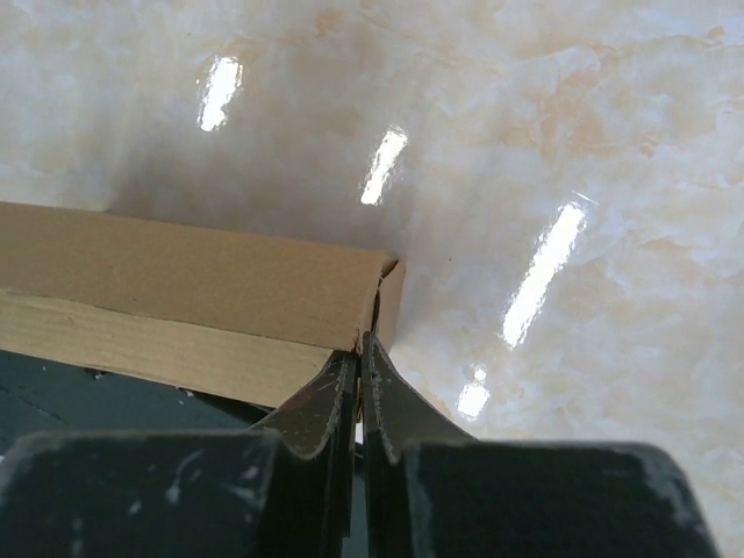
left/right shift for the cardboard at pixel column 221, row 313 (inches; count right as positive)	-1.7
